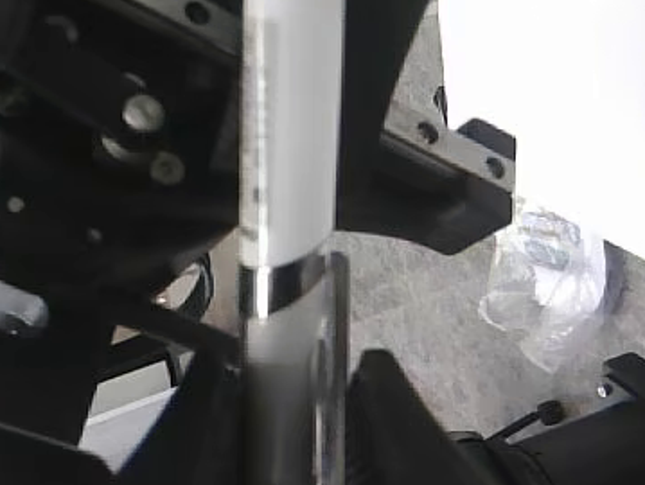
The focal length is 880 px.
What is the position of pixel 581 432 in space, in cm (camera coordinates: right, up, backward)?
(11.1, -8.1, -39.0)

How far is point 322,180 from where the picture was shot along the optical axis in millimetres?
102

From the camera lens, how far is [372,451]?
0.09 m

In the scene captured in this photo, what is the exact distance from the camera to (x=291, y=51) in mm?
96

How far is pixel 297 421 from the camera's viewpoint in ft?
0.35

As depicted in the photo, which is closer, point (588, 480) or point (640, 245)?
point (588, 480)

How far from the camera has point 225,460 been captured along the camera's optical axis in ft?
0.30

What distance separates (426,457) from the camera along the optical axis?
9.0 centimetres

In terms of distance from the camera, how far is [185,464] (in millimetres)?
88

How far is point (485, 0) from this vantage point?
1.546 feet

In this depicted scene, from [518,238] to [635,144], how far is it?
515 mm

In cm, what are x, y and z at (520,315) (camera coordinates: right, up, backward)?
(20.4, -7.5, -92.9)

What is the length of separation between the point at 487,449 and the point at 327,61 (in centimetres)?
30.4

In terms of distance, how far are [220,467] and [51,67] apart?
0.289 feet

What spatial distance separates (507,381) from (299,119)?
988 millimetres

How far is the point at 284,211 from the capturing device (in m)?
0.10

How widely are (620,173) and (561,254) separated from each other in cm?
46.8

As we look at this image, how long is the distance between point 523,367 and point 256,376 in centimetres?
94.3

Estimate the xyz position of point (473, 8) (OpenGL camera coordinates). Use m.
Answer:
(0.083, 0.129, -0.481)
